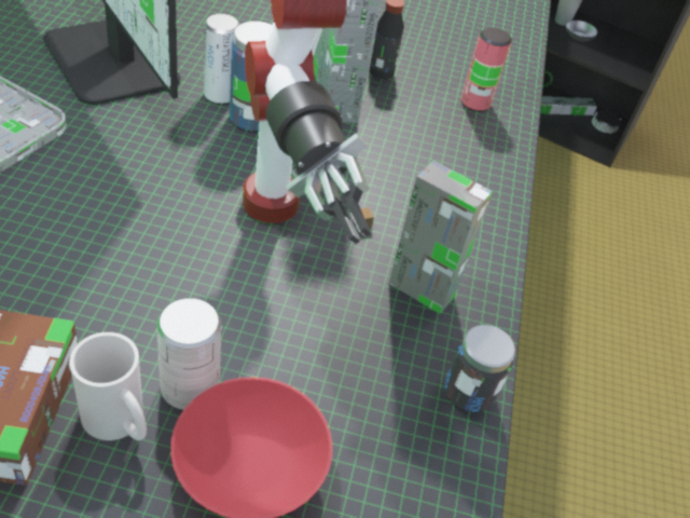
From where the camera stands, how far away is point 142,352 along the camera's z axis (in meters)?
0.929

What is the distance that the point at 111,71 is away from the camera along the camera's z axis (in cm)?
128.4

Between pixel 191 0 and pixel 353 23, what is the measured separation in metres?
0.469

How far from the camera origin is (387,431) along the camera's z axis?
2.954 ft

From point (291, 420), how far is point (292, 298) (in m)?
0.192

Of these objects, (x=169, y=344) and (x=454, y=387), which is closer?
(x=169, y=344)

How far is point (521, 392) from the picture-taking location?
1809 millimetres

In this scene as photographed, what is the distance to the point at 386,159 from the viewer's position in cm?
123.9

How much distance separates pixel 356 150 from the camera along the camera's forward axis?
0.794 metres

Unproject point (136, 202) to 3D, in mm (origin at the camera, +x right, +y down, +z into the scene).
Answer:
(-291, -79, 1099)

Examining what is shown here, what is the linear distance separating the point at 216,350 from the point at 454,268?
31.5cm

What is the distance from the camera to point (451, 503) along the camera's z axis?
849mm

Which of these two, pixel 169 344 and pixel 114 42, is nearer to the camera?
pixel 169 344

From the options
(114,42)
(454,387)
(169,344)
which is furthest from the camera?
(114,42)

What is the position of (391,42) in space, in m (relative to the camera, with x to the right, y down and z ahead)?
(0.079, -0.366, 1.339)

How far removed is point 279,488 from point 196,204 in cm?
44.7

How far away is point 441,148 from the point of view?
1.277 m

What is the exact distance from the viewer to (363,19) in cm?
115.6

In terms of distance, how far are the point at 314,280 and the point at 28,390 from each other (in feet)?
1.266

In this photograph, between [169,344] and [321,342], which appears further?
[321,342]

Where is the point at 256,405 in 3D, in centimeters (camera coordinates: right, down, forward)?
(-9.9, 16.3, 88.1)

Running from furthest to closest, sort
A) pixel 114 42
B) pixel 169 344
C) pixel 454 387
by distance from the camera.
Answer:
pixel 114 42 → pixel 454 387 → pixel 169 344

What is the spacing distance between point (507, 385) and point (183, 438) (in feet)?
1.293
